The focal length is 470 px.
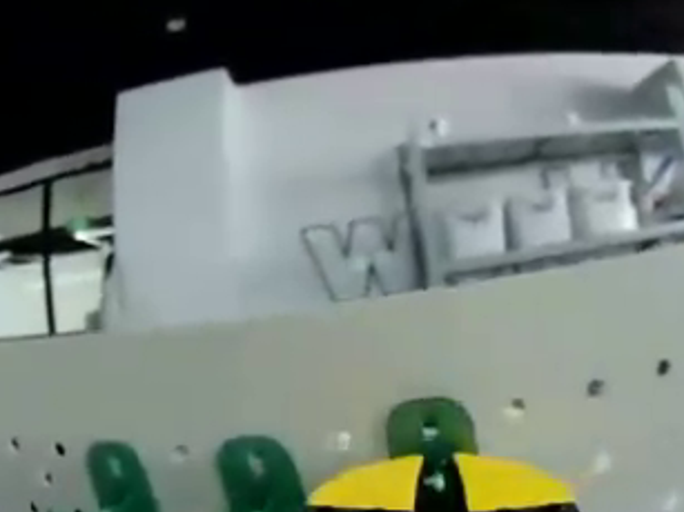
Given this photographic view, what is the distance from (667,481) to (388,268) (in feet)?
8.027

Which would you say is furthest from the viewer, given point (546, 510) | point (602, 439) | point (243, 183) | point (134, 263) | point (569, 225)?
point (243, 183)

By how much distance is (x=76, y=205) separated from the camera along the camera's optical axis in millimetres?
3327

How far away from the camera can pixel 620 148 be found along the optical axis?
2.396 m

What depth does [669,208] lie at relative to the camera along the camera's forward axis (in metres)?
2.204

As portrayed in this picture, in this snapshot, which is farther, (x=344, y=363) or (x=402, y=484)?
(x=344, y=363)

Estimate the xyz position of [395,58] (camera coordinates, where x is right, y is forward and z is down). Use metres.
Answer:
(0.284, 2.597, -1.154)

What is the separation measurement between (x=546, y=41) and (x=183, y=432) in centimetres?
293.5

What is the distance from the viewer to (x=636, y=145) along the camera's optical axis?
7.781 ft

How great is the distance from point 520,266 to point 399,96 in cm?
125.0

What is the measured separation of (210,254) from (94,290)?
1.496 metres

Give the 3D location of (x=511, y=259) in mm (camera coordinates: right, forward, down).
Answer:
(715, 1919, 17)

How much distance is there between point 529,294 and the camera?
0.129 m

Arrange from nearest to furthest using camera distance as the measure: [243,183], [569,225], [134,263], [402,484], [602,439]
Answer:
[402,484] → [602,439] → [569,225] → [134,263] → [243,183]

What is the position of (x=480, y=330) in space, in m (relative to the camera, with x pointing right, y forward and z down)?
(0.039, 0.129, 0.022)

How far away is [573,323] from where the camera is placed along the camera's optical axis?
0.416 ft

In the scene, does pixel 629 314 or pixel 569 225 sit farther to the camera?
pixel 569 225

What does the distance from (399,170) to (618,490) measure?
2544mm

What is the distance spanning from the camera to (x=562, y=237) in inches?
76.12

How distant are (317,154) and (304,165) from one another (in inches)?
3.88

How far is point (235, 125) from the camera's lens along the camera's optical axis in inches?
103.64

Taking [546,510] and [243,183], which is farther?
[243,183]

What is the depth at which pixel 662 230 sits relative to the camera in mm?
1985
